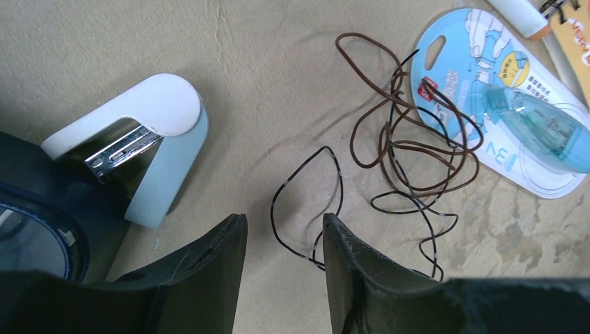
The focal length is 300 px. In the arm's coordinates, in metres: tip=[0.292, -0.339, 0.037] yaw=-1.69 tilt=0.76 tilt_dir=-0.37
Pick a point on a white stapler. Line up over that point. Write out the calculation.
White stapler: pixel (161, 102)
Going straight down, the gripper lands at: (276, 210)
Gap right in the image ≈ -0.053 m
Gap up in the image ≈ 0.054 m
Image right, in the arm's axes = (cos(yaw), sin(yaw)) = (cos(-1.69), sin(-1.69)) = (-0.119, -0.993)
Image up, in the arm's axes = (-sin(yaw), cos(yaw)) = (0.993, -0.119)
Move = gap right × image right + gap up × image up = -0.053 × (-0.119, -0.993) + 0.054 × (0.993, -0.119) = (0.060, 0.046) m
Target = tip + move = (0.292, -0.339) + (0.060, 0.046) = (0.352, -0.293) m
Length of the move = √(0.060² + 0.046²) = 0.076 m
Lined up already (within 0.02 m)? 0.076 ≥ 0.02, so no
